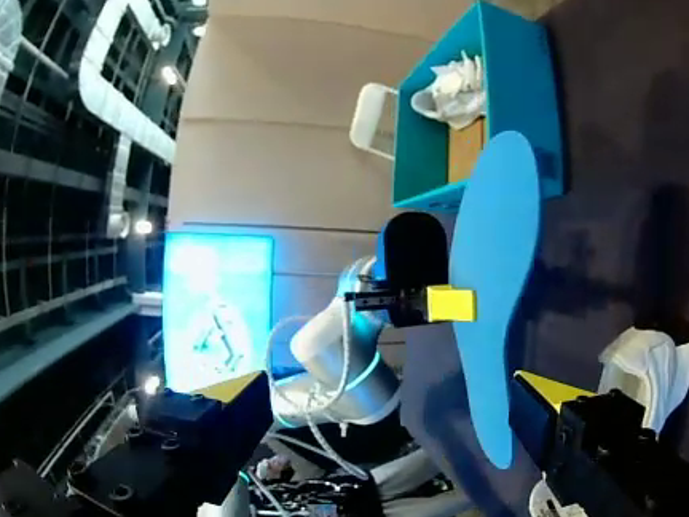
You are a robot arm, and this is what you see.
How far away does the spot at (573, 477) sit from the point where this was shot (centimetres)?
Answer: 5.6 cm.
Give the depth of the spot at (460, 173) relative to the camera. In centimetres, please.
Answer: 69.6 cm.
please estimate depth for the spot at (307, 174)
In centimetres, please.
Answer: 202.9 cm.
